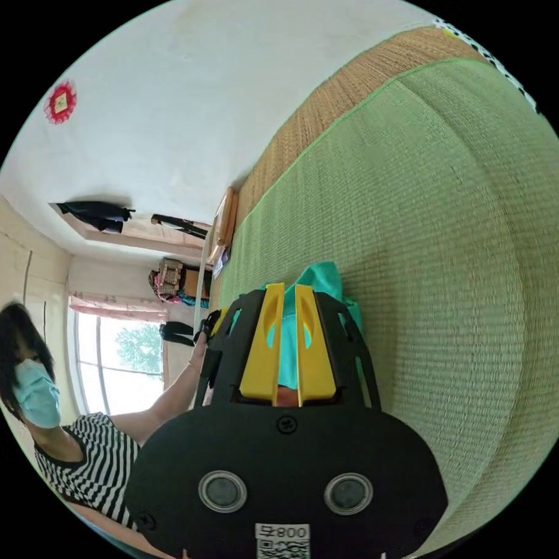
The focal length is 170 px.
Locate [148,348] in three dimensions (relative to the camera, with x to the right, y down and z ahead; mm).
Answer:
(-2648, 1320, 2762)

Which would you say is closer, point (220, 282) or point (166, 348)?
point (220, 282)

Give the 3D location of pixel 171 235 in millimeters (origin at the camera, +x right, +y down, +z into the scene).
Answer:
(-1290, -531, 1840)

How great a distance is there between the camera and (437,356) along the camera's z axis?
0.374ft

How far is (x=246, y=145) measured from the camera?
66.4 centimetres

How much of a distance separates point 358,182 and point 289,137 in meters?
0.41

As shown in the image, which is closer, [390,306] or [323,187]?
[390,306]

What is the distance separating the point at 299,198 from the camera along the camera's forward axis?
1.245ft

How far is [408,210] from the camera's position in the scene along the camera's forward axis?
0.547ft

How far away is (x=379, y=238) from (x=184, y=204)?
52.47 inches

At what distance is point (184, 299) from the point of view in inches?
102.52

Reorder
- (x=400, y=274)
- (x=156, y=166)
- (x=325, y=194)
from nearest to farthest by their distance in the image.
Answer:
(x=400, y=274)
(x=325, y=194)
(x=156, y=166)

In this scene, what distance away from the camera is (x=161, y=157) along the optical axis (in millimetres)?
674

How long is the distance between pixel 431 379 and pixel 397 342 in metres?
0.06

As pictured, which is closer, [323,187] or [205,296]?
[323,187]

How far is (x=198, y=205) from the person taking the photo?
3.726ft

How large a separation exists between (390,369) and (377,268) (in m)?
0.12

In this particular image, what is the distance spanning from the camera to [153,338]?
2828 millimetres

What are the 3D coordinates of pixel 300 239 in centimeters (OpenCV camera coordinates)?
(4.3, -8.3, 35.7)

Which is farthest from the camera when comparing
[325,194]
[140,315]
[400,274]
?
[140,315]

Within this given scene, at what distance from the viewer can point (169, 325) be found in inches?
112.19

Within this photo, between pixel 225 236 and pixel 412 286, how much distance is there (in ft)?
2.77

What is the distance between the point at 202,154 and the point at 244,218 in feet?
1.40
